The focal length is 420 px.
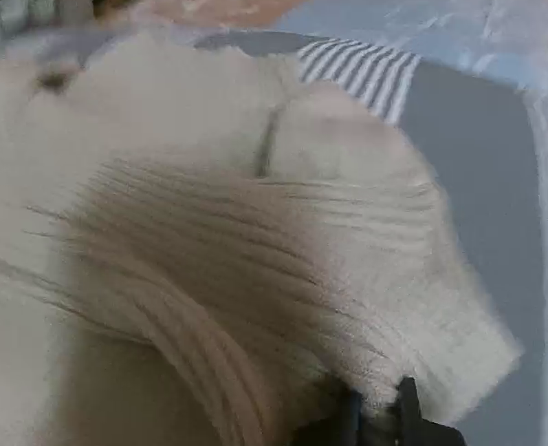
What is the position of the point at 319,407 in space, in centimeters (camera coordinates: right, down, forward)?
(1.1, 5.0, 10.8)

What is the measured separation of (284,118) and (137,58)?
0.470 ft

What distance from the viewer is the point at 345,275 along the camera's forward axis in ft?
0.435

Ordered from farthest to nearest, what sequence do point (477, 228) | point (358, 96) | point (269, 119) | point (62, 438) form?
point (358, 96), point (269, 119), point (477, 228), point (62, 438)

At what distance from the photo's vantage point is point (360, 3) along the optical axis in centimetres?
77.7

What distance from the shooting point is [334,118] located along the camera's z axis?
0.675 feet

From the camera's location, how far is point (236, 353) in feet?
0.404

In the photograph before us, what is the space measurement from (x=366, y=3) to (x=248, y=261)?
2.637 feet

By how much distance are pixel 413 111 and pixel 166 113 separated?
15.0cm

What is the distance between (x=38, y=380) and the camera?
141 millimetres

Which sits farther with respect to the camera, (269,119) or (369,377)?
(269,119)

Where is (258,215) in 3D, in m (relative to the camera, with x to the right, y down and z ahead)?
(-0.006, -0.003, 0.150)

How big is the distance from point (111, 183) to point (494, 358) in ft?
0.574

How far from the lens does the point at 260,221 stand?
0.484 ft

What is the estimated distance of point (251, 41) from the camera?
33.9 centimetres

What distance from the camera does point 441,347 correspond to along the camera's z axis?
0.407ft

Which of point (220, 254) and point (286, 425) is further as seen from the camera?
point (220, 254)
